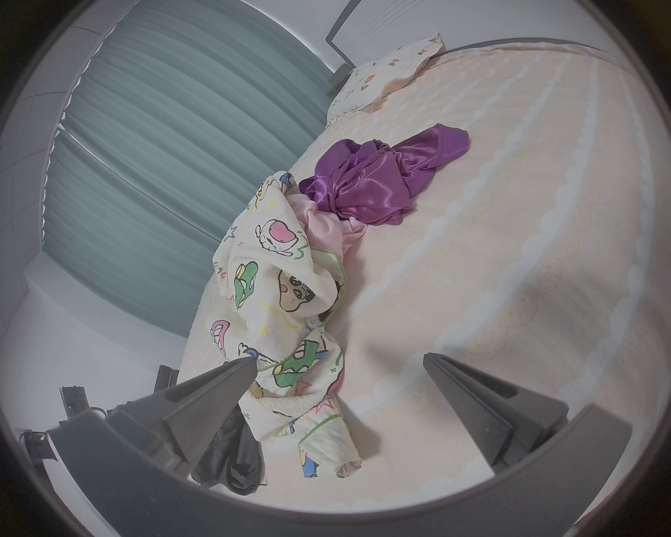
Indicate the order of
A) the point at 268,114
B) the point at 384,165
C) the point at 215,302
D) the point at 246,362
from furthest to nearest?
the point at 268,114 → the point at 215,302 → the point at 384,165 → the point at 246,362

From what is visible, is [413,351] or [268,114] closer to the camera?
[413,351]

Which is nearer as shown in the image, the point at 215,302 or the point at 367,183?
the point at 367,183

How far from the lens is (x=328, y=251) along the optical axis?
16.8 cm

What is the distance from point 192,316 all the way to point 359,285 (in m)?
2.514

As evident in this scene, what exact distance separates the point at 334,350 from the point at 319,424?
6.3 cm

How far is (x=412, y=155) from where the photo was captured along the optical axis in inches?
7.41

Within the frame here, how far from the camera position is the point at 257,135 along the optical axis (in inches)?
44.12

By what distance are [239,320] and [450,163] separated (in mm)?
270

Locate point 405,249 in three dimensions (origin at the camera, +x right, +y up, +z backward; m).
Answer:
(0.066, 0.019, -0.164)

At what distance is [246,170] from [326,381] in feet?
5.167

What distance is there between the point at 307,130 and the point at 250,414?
1.656 meters

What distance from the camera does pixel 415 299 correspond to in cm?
13.3

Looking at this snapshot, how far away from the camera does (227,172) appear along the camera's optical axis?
3.933 feet

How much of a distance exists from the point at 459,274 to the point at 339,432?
14.3 centimetres

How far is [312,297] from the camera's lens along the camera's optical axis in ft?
0.509

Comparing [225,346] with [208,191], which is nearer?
[225,346]

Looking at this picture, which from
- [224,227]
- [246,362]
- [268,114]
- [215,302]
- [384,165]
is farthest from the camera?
[224,227]

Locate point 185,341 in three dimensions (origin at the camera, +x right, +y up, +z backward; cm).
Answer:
(-204.0, -98.4, -193.1)

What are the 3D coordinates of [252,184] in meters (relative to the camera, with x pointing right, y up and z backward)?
(-0.675, 0.693, -1.321)

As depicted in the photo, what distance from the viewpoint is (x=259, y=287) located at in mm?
139

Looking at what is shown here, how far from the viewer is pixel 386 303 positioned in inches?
5.94

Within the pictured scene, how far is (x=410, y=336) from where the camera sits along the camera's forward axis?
0.122 metres
